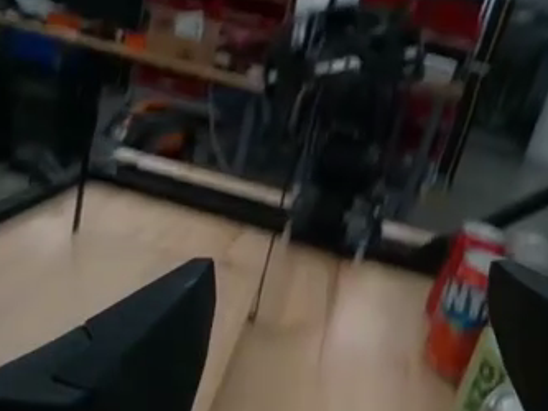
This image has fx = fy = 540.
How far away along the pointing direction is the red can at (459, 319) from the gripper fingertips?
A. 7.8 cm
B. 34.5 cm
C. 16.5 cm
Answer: B
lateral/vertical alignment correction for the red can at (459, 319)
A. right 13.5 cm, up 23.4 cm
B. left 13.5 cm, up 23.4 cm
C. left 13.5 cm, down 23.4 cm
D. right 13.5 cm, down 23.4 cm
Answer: D
